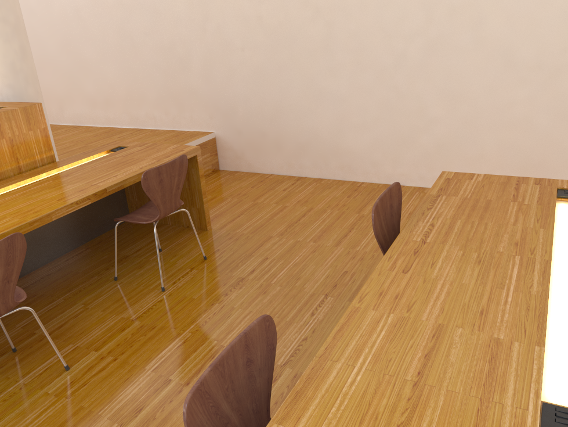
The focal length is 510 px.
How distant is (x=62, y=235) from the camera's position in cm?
343

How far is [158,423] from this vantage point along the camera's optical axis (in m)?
1.96

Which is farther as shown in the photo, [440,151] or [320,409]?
[440,151]

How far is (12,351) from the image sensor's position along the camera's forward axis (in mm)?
2475

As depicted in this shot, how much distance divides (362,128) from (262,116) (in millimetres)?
943

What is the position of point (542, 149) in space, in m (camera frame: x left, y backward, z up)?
(-1.84, -3.65, 0.45)

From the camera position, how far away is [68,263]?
3332 mm

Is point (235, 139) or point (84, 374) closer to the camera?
point (84, 374)

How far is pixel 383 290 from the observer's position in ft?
5.20

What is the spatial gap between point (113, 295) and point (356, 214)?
5.77 ft

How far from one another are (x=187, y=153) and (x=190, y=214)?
51 centimetres

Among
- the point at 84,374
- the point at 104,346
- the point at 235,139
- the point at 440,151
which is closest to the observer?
the point at 84,374

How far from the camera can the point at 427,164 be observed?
160 inches

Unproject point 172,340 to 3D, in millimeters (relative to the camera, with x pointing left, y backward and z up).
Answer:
(535, -2456, -607)

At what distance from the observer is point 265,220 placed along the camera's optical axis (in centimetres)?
375

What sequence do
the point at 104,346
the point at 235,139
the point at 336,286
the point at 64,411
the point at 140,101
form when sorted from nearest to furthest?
the point at 64,411 → the point at 104,346 → the point at 336,286 → the point at 235,139 → the point at 140,101

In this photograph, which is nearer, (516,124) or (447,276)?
(447,276)

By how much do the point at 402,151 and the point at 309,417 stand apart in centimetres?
328

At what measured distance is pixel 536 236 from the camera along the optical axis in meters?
1.84

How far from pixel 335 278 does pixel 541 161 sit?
74.8 inches

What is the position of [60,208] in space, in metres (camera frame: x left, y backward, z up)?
(1.09, -2.53, 0.03)

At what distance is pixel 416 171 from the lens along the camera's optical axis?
414cm

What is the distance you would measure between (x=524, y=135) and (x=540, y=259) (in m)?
2.29
